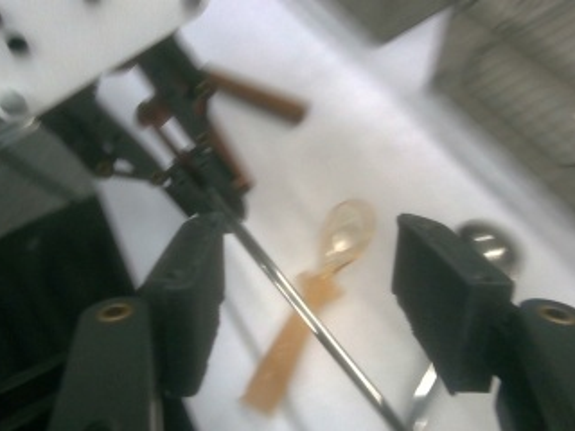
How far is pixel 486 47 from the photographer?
8.64 inches

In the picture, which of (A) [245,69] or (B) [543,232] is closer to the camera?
(B) [543,232]

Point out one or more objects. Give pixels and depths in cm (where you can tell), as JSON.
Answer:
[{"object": "amber plastic spoon", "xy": [317, 288], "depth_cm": 22.2}, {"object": "rod", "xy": [340, 354]}]

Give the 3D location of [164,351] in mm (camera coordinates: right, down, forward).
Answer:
(-22, 24, 69)

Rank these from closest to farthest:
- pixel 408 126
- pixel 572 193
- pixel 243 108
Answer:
1. pixel 572 193
2. pixel 408 126
3. pixel 243 108

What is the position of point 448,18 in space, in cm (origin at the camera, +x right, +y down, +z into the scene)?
(9.5, -11.7, 23.4)

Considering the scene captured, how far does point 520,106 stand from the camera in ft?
0.728

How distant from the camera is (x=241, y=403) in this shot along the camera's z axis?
0.208 meters

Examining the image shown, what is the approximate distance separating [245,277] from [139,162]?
10.0 centimetres

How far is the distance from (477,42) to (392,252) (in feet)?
0.422

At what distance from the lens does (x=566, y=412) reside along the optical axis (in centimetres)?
5.0

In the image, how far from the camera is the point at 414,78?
294 mm

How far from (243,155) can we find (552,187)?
0.640 ft

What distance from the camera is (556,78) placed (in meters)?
0.192

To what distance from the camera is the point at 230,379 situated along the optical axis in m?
0.214

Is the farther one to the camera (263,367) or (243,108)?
(243,108)

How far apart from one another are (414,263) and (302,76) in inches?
9.68

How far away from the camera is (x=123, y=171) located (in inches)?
6.81
